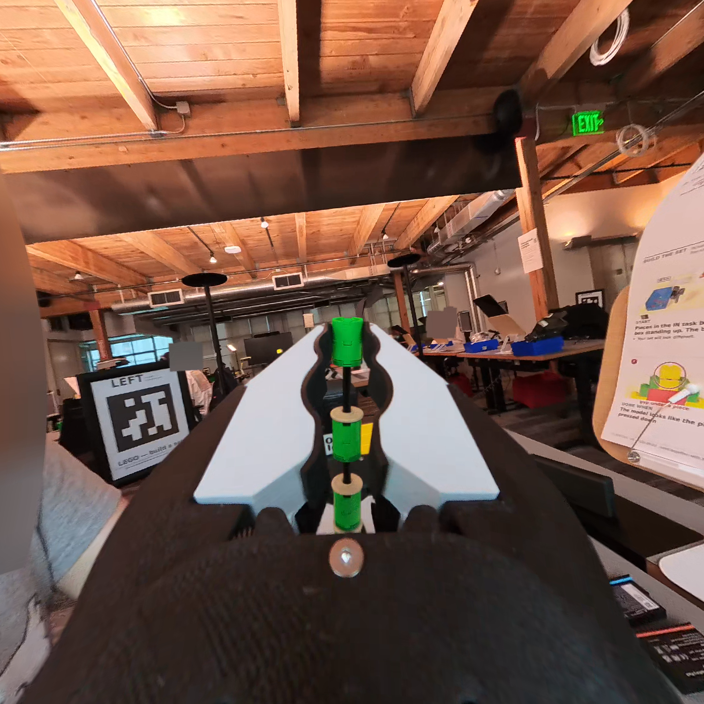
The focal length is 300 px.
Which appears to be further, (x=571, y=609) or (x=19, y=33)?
(x=19, y=33)

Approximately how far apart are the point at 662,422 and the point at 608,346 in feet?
0.39

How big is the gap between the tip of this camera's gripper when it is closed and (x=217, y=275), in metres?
3.07

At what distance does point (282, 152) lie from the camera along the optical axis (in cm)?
284.5

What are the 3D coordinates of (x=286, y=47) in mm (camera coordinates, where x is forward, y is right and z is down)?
(2097, -465, -2165)

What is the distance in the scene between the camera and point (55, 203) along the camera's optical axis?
2640mm

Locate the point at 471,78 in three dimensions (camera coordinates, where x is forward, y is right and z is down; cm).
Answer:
(295.2, 119.3, -273.2)

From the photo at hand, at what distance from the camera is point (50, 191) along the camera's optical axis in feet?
8.58

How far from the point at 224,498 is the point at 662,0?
4644mm

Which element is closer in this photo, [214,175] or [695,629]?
[695,629]

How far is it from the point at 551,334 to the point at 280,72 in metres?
3.09

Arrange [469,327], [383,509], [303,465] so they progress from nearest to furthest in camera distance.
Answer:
[303,465], [383,509], [469,327]

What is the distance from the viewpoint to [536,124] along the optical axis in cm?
313.9

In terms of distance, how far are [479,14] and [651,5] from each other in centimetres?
155.4

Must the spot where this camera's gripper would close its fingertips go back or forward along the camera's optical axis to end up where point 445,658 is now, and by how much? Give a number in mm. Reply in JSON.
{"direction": "back", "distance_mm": 113}

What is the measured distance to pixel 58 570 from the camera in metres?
0.33

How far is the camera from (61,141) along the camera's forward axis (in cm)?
250.0

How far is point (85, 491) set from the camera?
354 millimetres

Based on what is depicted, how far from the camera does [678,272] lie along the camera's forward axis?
0.33m

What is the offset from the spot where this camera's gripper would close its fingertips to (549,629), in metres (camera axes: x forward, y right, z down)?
(-0.111, 0.030, 0.053)

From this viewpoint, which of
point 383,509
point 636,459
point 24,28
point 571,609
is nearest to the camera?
point 571,609

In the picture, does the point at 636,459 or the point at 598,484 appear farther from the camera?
the point at 598,484

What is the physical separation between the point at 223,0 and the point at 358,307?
2223 millimetres

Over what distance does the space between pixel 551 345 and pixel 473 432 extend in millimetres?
2491

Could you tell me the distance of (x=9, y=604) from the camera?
0.27 metres

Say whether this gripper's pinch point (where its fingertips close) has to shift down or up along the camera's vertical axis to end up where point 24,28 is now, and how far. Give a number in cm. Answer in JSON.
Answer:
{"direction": "up", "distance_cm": 210.8}

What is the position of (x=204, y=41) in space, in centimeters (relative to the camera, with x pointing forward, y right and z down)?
(219.9, -109.6, -231.1)
